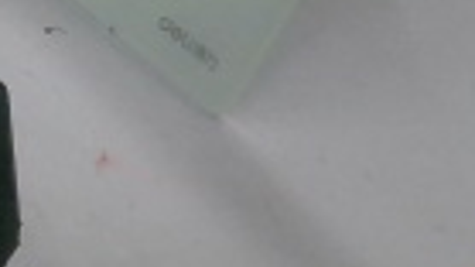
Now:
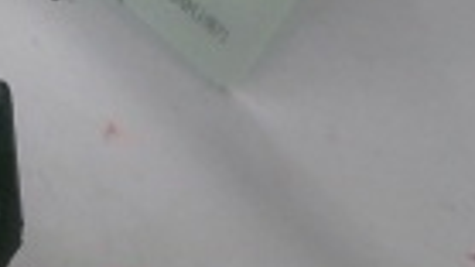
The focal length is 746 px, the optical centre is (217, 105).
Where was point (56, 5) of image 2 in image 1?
[49, 36]
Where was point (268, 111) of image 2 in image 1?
[259, 136]
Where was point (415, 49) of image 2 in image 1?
[405, 71]
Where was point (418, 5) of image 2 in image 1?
[408, 27]
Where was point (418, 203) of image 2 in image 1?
[409, 224]
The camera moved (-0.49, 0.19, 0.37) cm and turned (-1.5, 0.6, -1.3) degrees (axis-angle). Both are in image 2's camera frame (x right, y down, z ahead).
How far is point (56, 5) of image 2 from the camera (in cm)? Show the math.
Match in image 1: (49, 36)
Lens distortion: small
Corrected for the turn = (49, 36) rotated by (1.5, -0.6, 1.3) degrees = (42, 12)
Disparity in x = 42 - 56 = -14 px
Pixels from centre = 42 - 217 = -175 px
Depth = (focal length × move right - pixels from centre × move ahead) / disparity = (746 × (-0.49) - (-175) × 0.37) / (-14) = (-365.54 - (-64.75)) / (-14) = -300.79 / (-14) = 21.5 cm
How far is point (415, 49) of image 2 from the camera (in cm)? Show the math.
Match in image 1: (405, 71)
Lens distortion: small
Corrected for the turn = (405, 71) rotated by (1.5, -0.6, 1.3) degrees = (398, 56)
Disparity in x = 398 - 415 = -17 px
Pixels from centre = 398 - 217 = 181 px
Depth = (focal length × move right - pixels from centre × move ahead) / disparity = (746 × (-0.49) - 181 × 0.37) / (-17) = (-365.54 - 66.97) / (-17) = -432.51 / (-17) = 25.4 cm
